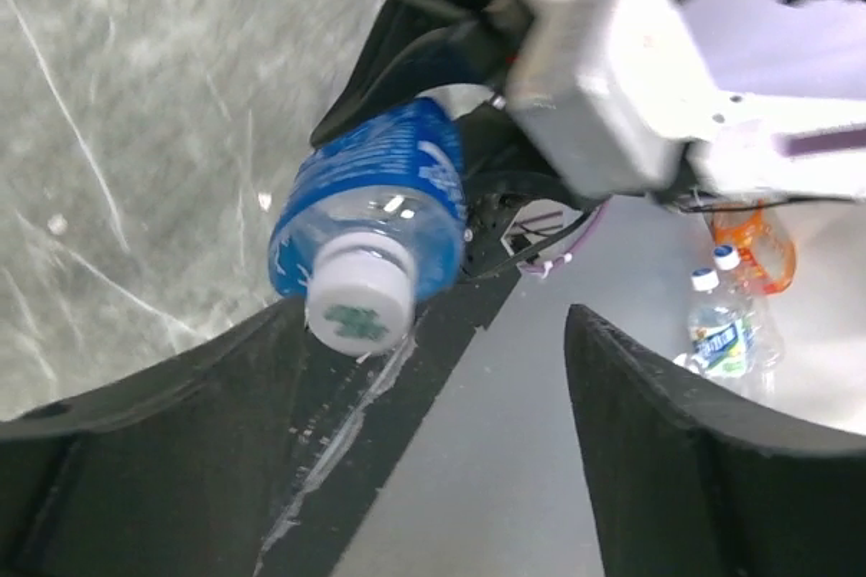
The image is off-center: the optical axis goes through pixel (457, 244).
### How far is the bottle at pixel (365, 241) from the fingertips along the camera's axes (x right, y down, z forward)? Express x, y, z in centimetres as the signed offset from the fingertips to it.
[-2.1, -1.9, 1.6]

